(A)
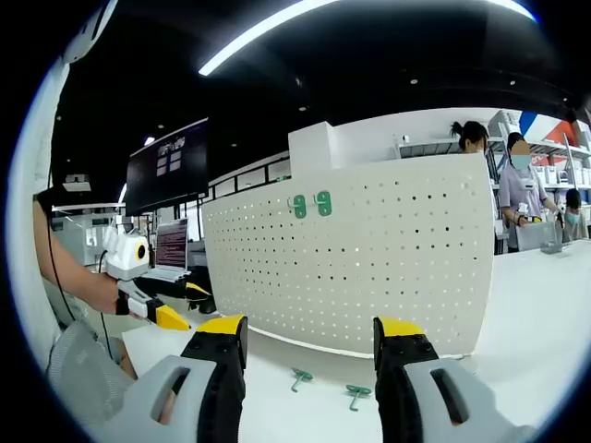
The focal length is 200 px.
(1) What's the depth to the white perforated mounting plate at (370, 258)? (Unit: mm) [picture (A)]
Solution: about 315 mm
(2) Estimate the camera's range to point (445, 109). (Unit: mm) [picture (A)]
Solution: about 1947 mm
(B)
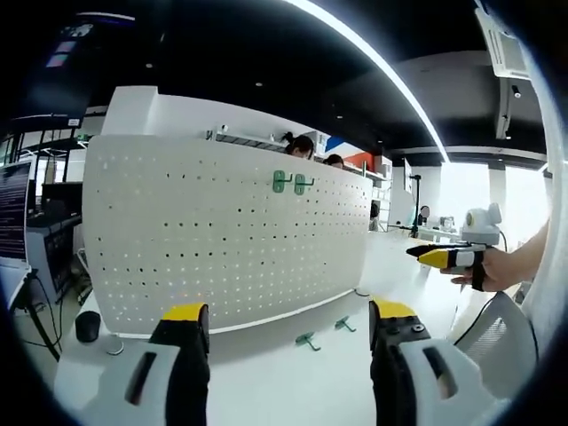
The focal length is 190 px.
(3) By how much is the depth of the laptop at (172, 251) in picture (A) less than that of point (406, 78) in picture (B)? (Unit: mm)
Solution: 1046 mm
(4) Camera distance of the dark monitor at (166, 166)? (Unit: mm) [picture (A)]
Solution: about 679 mm
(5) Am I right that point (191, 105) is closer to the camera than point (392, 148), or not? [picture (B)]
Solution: yes
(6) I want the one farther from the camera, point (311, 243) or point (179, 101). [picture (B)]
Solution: point (179, 101)
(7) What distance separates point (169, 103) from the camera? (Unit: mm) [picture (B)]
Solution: about 2031 mm
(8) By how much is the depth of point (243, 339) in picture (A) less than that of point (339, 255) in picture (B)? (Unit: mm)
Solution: 413 mm
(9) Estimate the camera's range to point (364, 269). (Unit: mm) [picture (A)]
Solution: about 321 mm
